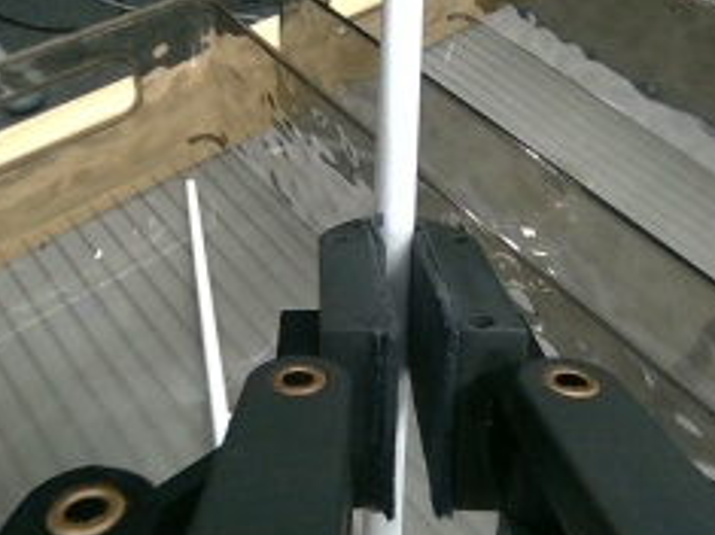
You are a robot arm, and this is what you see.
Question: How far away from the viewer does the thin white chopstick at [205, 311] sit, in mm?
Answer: 258 millimetres.

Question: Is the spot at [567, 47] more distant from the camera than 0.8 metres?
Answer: No.

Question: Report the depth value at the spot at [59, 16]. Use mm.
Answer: 1397 millimetres.

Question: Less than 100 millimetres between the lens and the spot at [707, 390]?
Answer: No.

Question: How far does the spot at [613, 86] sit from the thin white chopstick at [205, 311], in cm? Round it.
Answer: 26 centimetres.

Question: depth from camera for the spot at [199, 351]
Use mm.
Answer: 249 millimetres.

